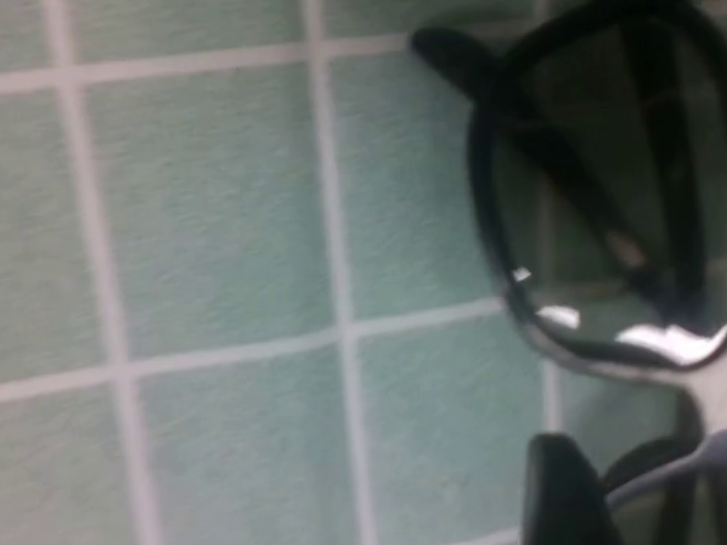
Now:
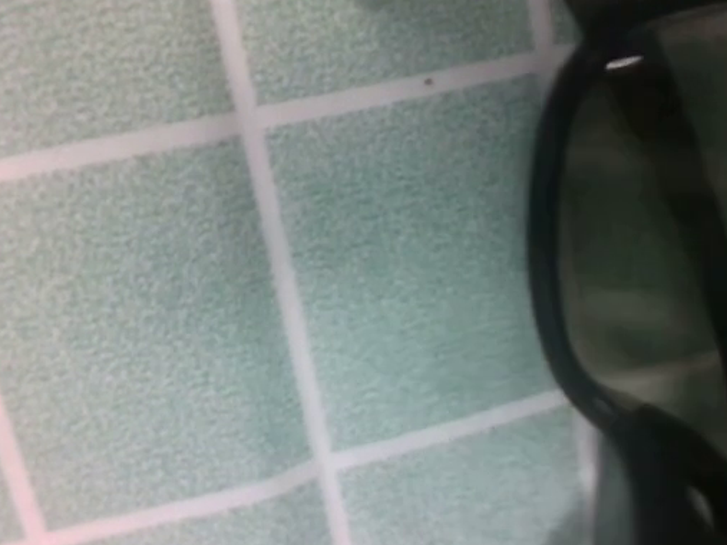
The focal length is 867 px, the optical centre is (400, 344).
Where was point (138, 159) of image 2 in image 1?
[231, 67]
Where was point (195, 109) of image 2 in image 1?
[278, 33]
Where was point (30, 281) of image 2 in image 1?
[139, 154]
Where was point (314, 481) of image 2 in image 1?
[336, 343]
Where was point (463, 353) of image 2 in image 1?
[460, 253]
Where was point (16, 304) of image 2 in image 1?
[126, 171]
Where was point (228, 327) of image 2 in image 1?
[284, 210]
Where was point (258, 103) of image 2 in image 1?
[325, 34]
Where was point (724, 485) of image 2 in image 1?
moved
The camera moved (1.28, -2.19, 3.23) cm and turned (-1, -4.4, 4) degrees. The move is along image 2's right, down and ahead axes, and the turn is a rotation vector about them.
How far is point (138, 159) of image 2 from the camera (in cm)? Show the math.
In image 1: (231, 67)
Lens distortion: small
With the camera's turn undone = (231, 67) rotated by (1, 4.4, -4) degrees = (279, 64)
Parallax in x = 279 - 138 = 141 px
Pixels from centre = 279 - 400 = -121 px
Depth = (focal length × move right - pixels from centre × move ahead) / parallax = (867 × 1.28 - (-121) × 3.23) / 141 = (1109.76 - (-390.83)) / 141 = 1500.59 / 141 = 10.6 cm
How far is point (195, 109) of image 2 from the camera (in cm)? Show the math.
In image 1: (278, 33)
Lens distortion: small
With the camera's turn undone = (278, 33) rotated by (1, 4.4, -4) degrees = (323, 26)
Parallax in x = 323 - 195 = 128 px
Pixels from centre = 323 - 400 = -77 px
Depth = (focal length × move right - pixels from centre × move ahead) / parallax = (867 × 1.28 - (-77) × 3.23) / 128 = (1109.76 - (-248.71)) / 128 = 1358.47 / 128 = 10.6 cm
